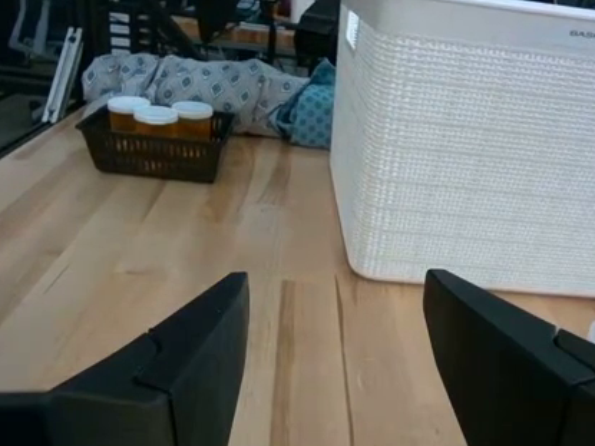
The Euclidean distance from the gripper fingertips to the white basket at 549,142 is 274 mm.
From the lens, the small black basket at 128,154 is about 484 mm away.
Compared with the jaws, the small black basket at 128,154 is off to the left.
